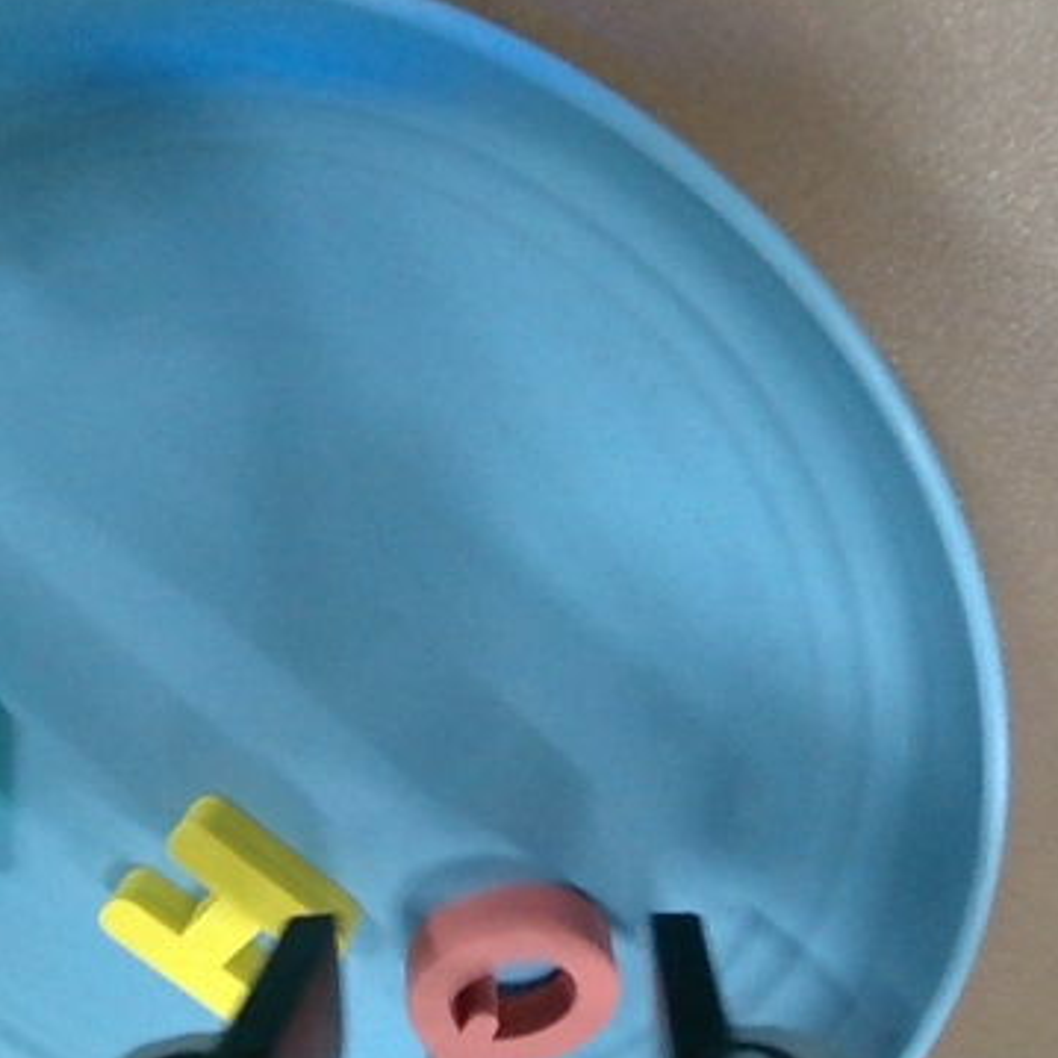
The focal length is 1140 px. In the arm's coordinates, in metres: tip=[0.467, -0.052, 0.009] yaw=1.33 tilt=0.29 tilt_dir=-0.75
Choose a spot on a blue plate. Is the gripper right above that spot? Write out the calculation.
Blue plate: at (859, 520)
Where the gripper would land: (494, 964)
Gap right in the picture ~ 0.046 m
Gap up in the picture ~ 0.069 m
Picture right, in the arm's axes = (cos(yaw), sin(yaw)) = (cos(1.33), sin(1.33)) = (0.238, 0.971)
Picture up, in the arm's axes = (-sin(yaw), cos(yaw)) = (-0.971, 0.238)
Move = gap right * picture right + gap up * picture up = 0.046 * (0.238, 0.971) + 0.069 * (-0.971, 0.238) = (-0.056, 0.061) m
Goal = tip + move = (0.467, -0.052) + (-0.056, 0.061) = (0.411, 0.009) m
Distance to move = sqrt((-0.056)**2 + 0.061**2) = 0.083 m
Lined up (within 0.02 m)? 0.083 >= 0.02, so no
